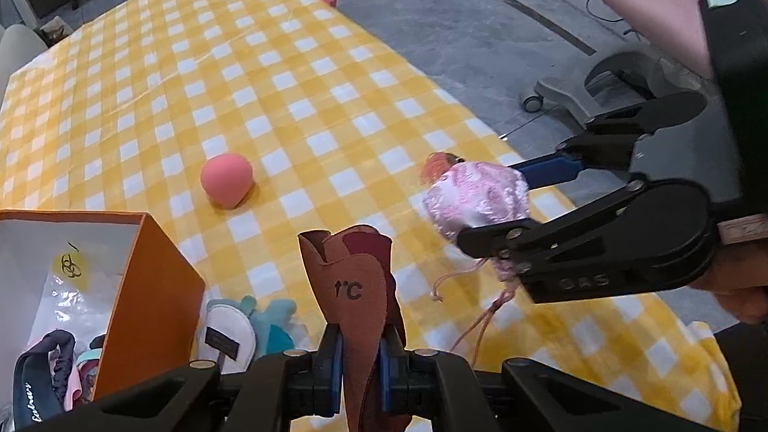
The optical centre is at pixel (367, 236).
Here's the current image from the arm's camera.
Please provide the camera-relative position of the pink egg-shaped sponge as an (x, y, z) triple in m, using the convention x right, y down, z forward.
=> -0.133, -0.051, 0.398
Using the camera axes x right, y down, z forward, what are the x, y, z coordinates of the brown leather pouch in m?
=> -0.003, 0.020, 0.145
